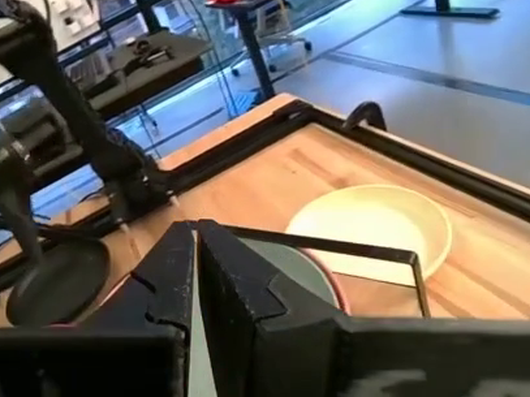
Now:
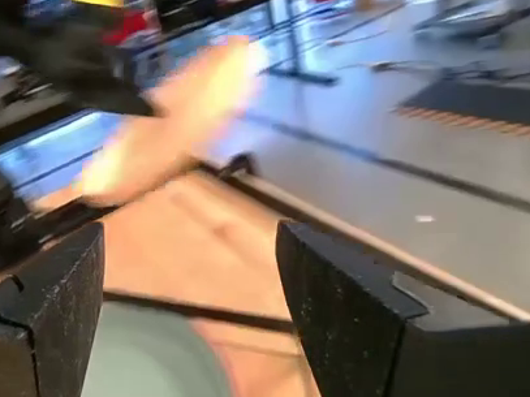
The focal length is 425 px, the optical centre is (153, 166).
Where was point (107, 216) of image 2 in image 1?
[226, 172]
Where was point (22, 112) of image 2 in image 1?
[145, 78]
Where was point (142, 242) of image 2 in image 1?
[261, 194]
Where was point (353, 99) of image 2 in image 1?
[517, 34]
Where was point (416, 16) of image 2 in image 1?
out of view
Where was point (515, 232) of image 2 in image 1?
out of view
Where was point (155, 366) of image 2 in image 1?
hidden
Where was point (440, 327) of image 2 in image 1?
on the gripper
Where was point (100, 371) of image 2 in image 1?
hidden
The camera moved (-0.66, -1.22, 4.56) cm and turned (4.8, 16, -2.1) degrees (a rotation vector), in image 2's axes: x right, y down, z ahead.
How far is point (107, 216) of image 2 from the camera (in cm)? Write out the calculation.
In image 1: (226, 172)
Lens distortion: small
Corrected for the turn = (226, 172) rotated by (-4.8, -16, 2.1) degrees = (106, 208)
Parallax in y = 208 − 216 = -8 px, too small to triangulate
Depth by eye ≈ 77.1 cm
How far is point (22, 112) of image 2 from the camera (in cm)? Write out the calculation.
In image 1: (145, 78)
Lens distortion: small
Corrected for the turn = (145, 78) rotated by (-4.8, -16, 2.1) degrees = (26, 109)
Parallax in x = 26 − 22 = 4 px, too small to triangulate
Depth by eye ≈ 102.5 cm
